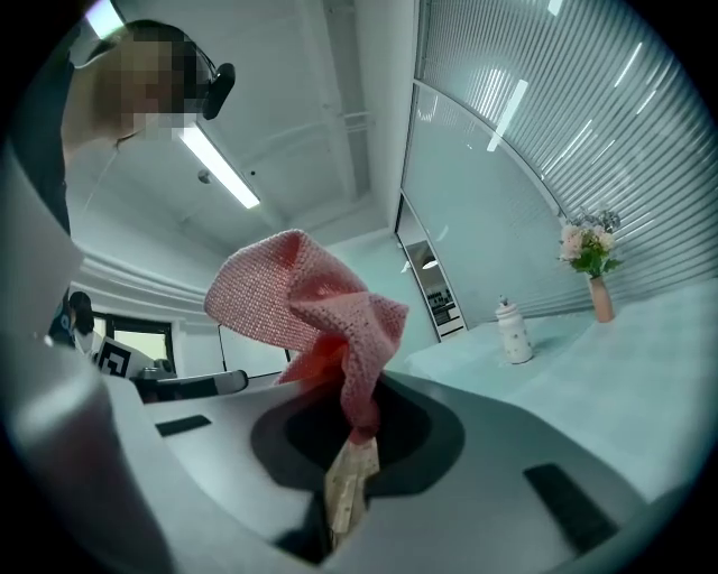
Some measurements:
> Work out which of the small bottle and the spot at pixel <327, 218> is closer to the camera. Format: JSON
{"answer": "small bottle"}
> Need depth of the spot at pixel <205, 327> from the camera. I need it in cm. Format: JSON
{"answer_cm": 197}
